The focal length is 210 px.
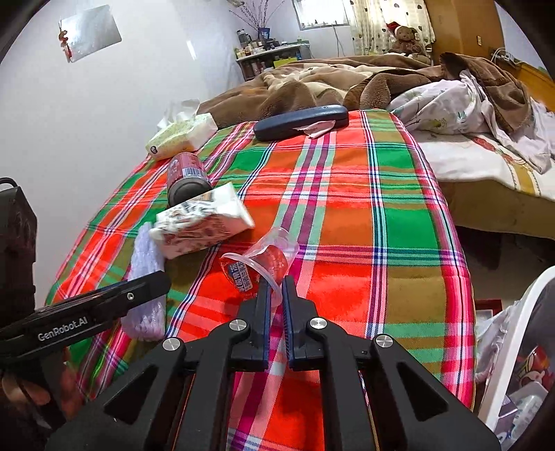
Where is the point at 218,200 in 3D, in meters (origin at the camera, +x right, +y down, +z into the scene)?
(-0.042, -0.023, 0.160)

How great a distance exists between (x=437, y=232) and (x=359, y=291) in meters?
0.083

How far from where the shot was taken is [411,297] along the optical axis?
10.8 cm

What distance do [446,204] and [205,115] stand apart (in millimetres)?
441

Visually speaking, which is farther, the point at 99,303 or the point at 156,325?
the point at 156,325

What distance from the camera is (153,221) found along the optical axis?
0.247 meters

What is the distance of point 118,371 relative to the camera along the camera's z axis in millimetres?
118

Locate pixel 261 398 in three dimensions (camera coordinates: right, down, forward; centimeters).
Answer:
(-0.6, 9.8, 9.5)

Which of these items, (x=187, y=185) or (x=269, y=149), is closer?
(x=187, y=185)

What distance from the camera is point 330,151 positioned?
0.799ft

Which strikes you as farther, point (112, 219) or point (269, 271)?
point (112, 219)

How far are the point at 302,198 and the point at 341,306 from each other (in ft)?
0.357

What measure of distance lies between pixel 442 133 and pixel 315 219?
1.750 ft

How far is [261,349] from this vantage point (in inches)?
2.68

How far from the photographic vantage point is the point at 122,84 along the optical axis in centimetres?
83.7

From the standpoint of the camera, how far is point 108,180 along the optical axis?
0.938 meters

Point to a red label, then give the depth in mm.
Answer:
[263, 260], 121 mm

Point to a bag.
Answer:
[535, 365]

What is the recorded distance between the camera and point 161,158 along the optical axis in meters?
0.400
